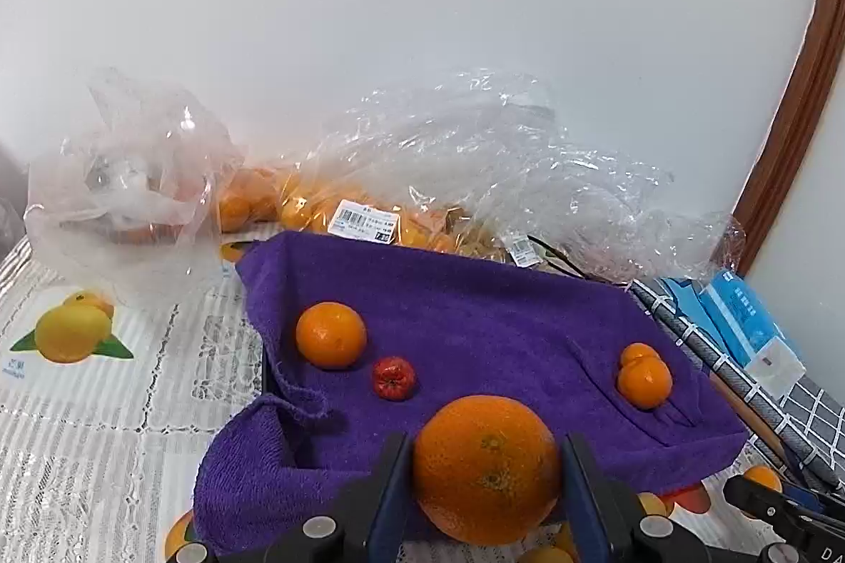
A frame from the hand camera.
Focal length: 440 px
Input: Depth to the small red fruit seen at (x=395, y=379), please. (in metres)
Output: 0.234
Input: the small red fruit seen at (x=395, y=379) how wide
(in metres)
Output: 0.024
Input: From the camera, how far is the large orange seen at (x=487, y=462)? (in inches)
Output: 4.1
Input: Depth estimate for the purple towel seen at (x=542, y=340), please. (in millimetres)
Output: 354
